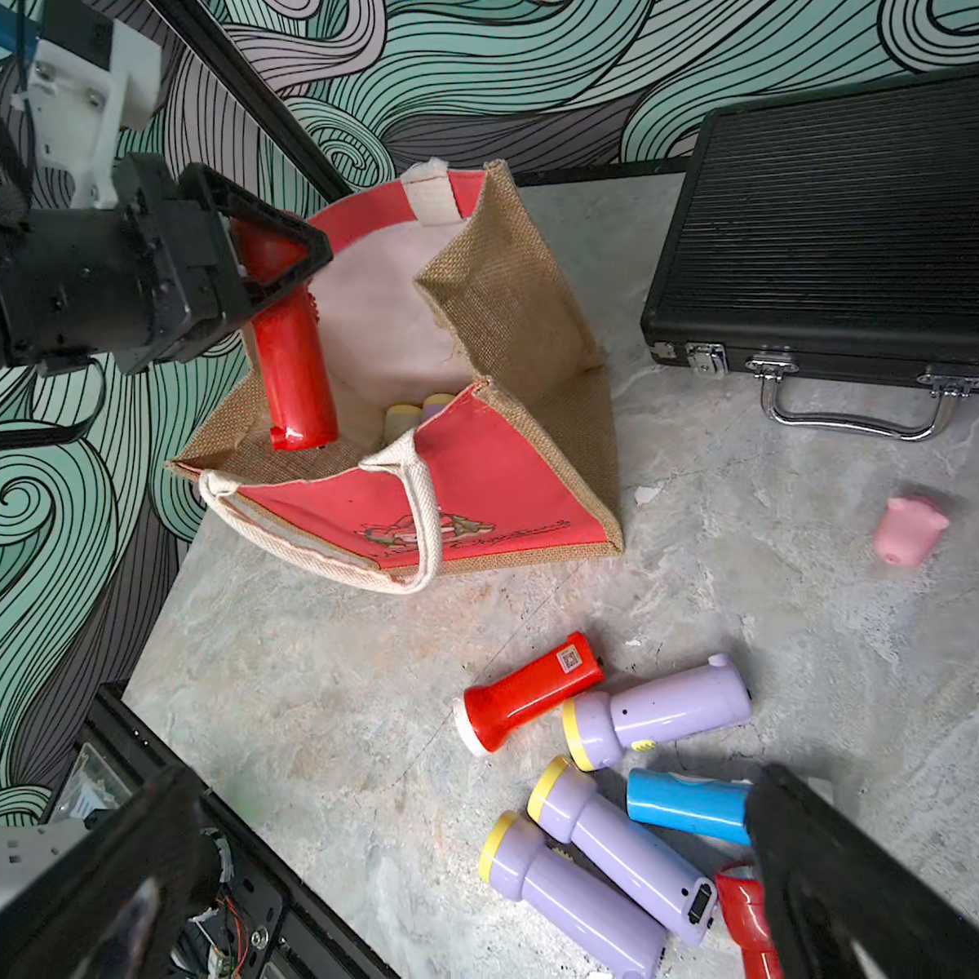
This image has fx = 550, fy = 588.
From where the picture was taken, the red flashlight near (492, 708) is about 424 mm away.
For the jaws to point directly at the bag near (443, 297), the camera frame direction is up.
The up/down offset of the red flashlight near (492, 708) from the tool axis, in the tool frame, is 246 mm down.
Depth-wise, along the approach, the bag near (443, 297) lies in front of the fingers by 293 mm.
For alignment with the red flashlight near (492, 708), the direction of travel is right.
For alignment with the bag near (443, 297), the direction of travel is left.
